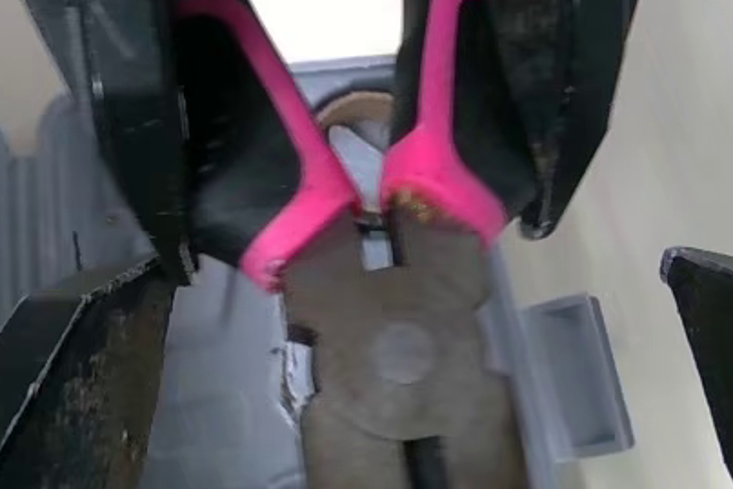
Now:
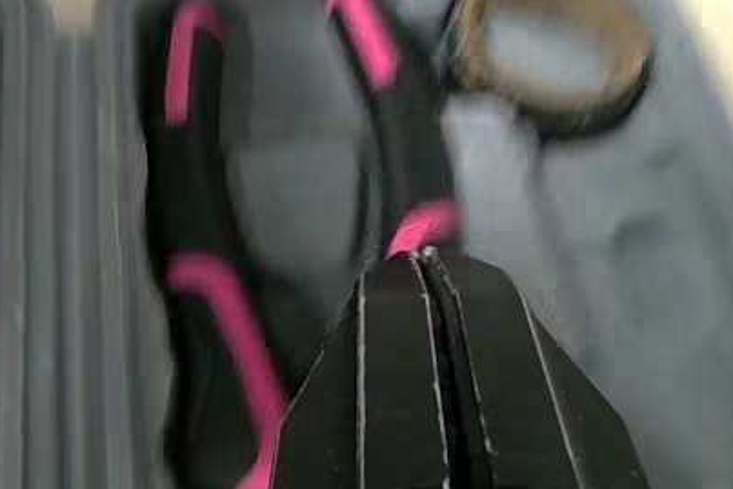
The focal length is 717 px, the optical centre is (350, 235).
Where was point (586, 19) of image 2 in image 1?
hidden
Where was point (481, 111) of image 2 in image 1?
hidden
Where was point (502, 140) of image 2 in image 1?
hidden
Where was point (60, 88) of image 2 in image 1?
[12, 205]
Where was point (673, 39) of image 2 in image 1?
hidden
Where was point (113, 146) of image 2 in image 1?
[50, 251]
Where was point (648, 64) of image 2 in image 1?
hidden
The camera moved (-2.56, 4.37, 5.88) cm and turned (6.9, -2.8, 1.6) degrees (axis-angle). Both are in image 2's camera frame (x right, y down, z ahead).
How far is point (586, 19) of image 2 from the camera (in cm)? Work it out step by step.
Same point in image 1: hidden, so can't triangulate
Depth by eye ≈ 14.9 cm
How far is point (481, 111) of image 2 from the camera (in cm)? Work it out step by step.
Same point in image 1: hidden, so can't triangulate
Depth by eye ≈ 13.9 cm
